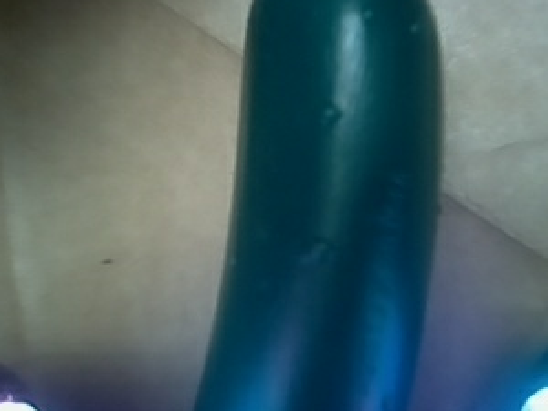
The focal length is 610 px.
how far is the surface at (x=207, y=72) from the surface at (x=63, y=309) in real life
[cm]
4.3cm

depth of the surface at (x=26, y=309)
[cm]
9.4cm

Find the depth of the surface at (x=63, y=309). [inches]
3.7in

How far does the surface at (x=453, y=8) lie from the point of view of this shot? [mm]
82mm

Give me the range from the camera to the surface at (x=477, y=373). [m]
0.083m

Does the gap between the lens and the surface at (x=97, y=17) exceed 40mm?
Yep

